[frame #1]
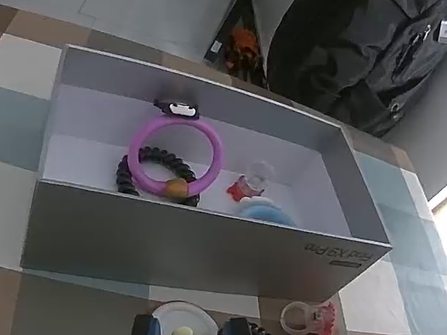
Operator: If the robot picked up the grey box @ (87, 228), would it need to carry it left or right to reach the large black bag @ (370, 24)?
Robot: right
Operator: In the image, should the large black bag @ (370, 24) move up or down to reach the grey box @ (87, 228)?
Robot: down
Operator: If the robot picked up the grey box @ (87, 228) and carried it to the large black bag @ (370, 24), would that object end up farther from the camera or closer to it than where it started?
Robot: farther
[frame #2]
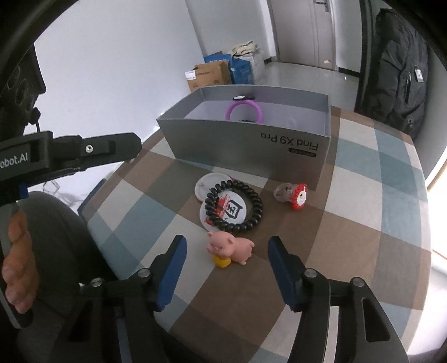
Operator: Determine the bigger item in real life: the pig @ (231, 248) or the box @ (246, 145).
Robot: box
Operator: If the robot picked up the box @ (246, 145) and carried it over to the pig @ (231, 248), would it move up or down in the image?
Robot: down
